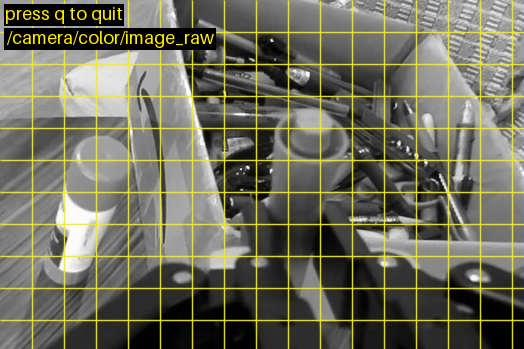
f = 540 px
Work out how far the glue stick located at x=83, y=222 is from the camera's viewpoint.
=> 10.2 in.
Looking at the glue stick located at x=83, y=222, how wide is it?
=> 1.0 in.
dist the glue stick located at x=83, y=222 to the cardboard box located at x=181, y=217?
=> 2.0 in.
